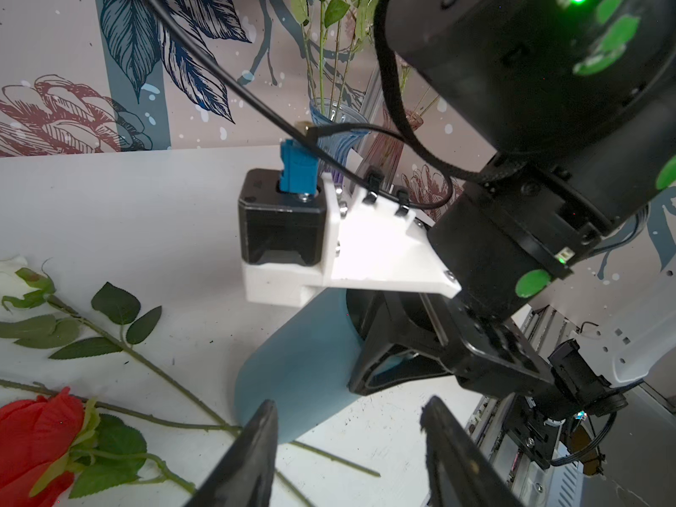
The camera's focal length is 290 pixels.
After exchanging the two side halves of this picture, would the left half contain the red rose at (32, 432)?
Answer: No.
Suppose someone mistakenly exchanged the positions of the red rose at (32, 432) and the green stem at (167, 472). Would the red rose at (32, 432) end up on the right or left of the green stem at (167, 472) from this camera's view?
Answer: Right.
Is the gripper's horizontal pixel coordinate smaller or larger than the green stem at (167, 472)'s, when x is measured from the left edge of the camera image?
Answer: Larger.
